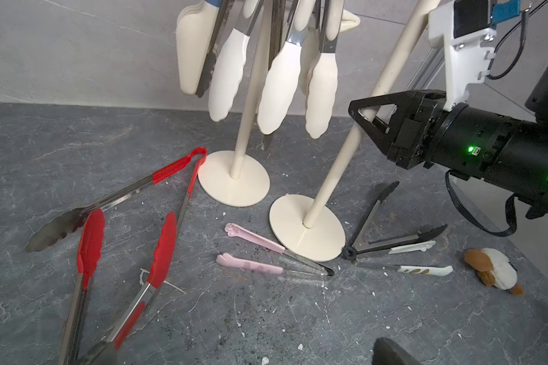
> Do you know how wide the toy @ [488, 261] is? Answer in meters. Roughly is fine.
0.06 meters.
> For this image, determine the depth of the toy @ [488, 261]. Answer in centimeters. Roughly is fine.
47 centimeters.
